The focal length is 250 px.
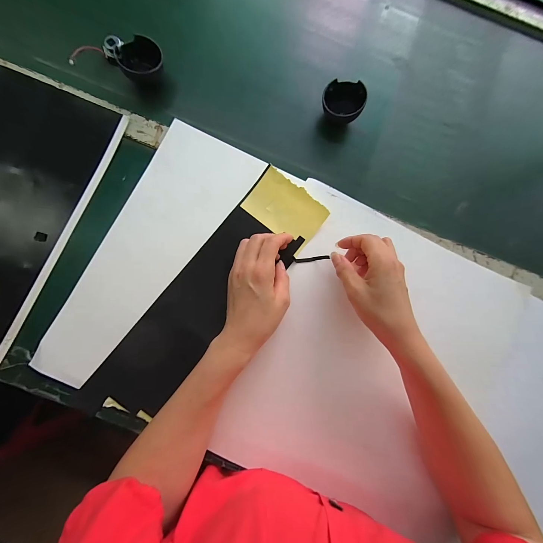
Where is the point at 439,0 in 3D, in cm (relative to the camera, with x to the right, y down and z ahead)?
(29.0, -46.7, 43.3)

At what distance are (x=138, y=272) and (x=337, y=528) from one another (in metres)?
0.353

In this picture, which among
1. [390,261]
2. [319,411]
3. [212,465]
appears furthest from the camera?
[319,411]

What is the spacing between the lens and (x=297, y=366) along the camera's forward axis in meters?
0.356

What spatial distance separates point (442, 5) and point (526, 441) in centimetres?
69.8

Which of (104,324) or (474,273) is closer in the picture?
(104,324)

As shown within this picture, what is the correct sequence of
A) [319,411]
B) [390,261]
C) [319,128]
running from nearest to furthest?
[390,261], [319,411], [319,128]

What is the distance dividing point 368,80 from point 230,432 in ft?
1.824

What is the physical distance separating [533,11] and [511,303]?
53.2 cm

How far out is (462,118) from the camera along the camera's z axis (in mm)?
409

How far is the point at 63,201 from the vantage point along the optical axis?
338 mm

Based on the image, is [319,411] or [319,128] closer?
[319,411]

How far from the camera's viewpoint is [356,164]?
15.32 inches

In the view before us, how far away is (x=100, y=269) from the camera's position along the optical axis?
33.0cm

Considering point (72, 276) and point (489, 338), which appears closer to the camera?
point (72, 276)

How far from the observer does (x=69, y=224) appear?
1.085 feet

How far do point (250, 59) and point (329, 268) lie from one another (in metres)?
0.353

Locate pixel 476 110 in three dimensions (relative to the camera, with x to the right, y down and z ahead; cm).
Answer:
(34.1, -26.8, 41.8)

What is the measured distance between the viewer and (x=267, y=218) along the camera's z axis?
1.142 feet

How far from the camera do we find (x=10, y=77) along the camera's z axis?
353 mm

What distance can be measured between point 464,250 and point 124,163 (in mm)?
502

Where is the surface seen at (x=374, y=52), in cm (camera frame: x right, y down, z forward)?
(16.9, -36.0, 41.4)

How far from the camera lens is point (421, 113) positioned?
404 mm
